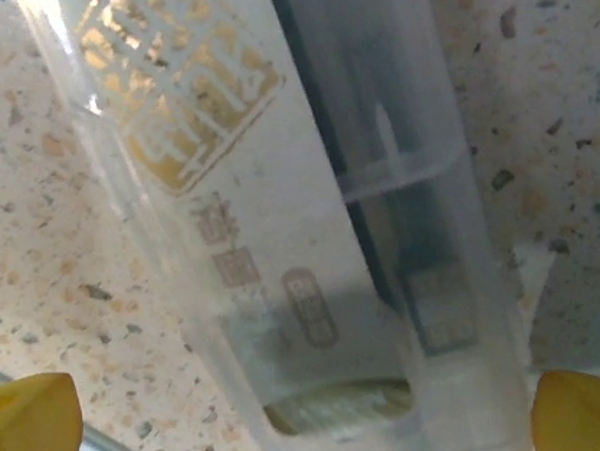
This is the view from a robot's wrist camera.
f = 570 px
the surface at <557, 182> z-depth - 0.083m
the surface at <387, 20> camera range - 0.065m
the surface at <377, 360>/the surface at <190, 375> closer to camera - The surface at <377, 360>
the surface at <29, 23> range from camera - 0.075m
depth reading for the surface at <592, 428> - 0.078m
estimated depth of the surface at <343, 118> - 0.067m
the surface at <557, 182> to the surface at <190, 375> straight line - 0.072m
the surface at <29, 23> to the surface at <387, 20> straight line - 0.049m
